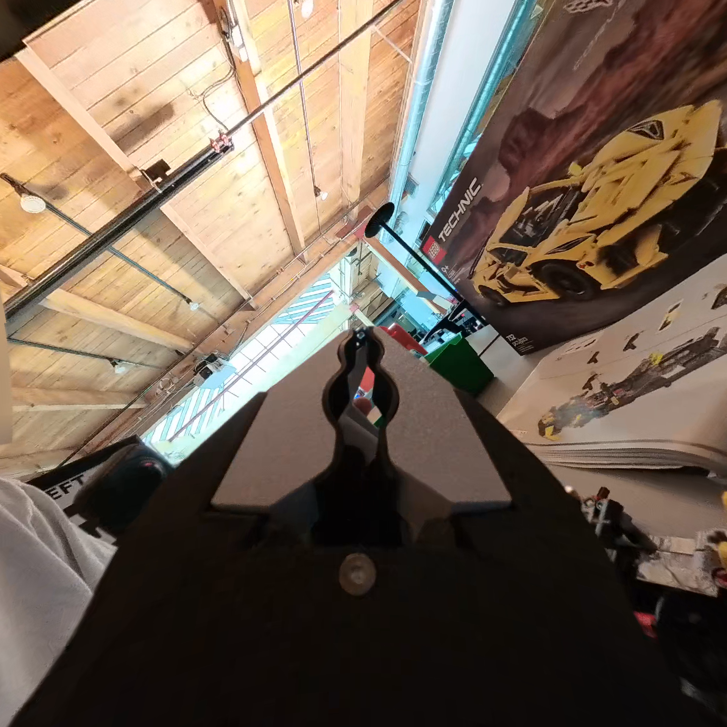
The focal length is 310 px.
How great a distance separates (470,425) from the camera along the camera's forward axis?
0.083m

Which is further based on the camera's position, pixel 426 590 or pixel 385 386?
pixel 385 386

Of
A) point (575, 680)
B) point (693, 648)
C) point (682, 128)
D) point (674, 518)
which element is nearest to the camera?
point (575, 680)

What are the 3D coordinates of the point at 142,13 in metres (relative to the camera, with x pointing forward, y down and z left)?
(1.899, -2.180, 1.378)

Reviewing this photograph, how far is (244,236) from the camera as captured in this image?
413.4 cm

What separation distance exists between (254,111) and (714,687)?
3.291 metres

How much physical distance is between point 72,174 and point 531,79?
3229mm

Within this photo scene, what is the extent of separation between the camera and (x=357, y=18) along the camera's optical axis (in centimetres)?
276.8

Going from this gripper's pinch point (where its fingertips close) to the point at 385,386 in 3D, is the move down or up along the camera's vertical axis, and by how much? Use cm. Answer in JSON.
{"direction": "down", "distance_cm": 2.3}

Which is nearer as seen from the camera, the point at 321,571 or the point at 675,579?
the point at 321,571

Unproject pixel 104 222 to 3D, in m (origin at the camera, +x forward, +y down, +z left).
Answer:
(2.656, -1.228, 2.254)

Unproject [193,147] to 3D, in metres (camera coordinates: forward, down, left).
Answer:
(2.741, -1.941, 1.526)

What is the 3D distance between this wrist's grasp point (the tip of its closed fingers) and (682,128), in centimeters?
29.2

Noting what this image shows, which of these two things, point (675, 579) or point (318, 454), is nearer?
point (318, 454)

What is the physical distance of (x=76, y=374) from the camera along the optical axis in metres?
3.739

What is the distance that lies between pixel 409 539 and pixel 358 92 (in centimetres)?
445.7

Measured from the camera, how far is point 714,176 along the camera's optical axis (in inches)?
8.99

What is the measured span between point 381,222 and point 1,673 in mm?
3244

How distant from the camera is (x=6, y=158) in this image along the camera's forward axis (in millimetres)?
1929

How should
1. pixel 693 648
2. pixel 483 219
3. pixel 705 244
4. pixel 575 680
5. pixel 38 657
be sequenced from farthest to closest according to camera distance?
pixel 483 219, pixel 705 244, pixel 38 657, pixel 693 648, pixel 575 680

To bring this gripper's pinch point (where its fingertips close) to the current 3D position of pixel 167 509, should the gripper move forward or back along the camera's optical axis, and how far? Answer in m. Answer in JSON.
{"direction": "back", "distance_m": 0.089}

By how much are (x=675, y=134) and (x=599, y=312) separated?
0.603 feet

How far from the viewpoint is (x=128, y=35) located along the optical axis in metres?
1.923

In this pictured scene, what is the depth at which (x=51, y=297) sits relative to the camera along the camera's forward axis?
2546 mm

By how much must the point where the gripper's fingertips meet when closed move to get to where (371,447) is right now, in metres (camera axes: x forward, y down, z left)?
(0.019, 0.062, -0.005)

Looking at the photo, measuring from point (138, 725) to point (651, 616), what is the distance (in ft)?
0.483

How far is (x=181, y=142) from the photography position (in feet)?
8.666
